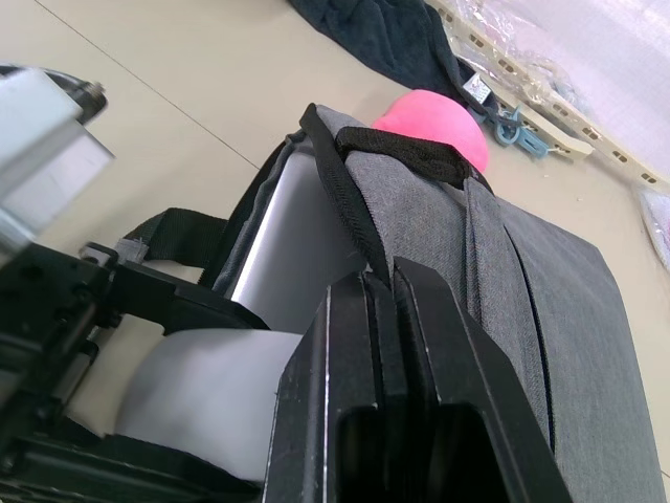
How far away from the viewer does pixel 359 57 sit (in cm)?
45.2

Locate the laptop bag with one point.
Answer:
[523,283]

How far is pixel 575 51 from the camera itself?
65.4 centimetres

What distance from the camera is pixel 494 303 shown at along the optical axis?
10.7cm

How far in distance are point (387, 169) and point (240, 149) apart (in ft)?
0.688

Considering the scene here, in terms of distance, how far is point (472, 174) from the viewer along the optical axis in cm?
15.2

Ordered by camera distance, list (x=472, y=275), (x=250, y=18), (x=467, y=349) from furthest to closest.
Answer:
(x=250, y=18)
(x=472, y=275)
(x=467, y=349)

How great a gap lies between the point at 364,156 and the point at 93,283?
0.100m

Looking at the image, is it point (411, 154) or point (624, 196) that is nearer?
point (411, 154)

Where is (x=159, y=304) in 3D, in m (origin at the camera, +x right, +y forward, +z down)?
(-0.066, 0.155, 0.021)

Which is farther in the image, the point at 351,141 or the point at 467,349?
the point at 351,141

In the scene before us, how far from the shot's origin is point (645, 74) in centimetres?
63.2

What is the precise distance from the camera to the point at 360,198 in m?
0.109

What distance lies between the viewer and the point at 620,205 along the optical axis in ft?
1.621

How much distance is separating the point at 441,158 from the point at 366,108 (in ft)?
0.928

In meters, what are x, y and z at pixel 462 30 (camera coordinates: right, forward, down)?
(0.148, 0.473, -0.252)

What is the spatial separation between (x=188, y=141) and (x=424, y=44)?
29.8 centimetres

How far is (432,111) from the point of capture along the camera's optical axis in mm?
360
